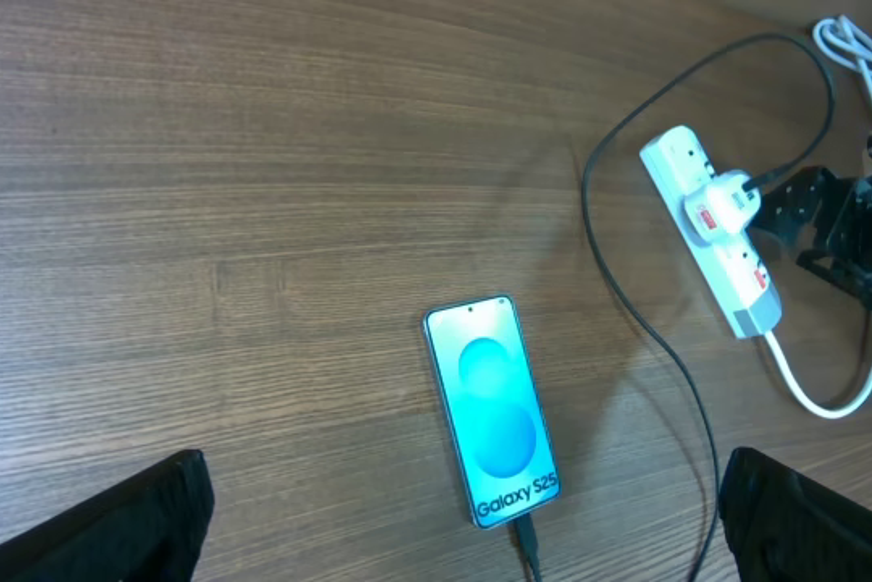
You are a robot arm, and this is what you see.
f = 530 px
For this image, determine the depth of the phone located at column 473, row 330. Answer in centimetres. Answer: It's roughly 36.0 centimetres from the lens.
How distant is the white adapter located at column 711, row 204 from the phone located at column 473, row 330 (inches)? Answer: roughly 9.4 inches
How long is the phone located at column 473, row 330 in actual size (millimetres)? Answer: 146 millimetres, roughly.
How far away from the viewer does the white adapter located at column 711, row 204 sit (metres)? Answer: 0.439 metres or so.
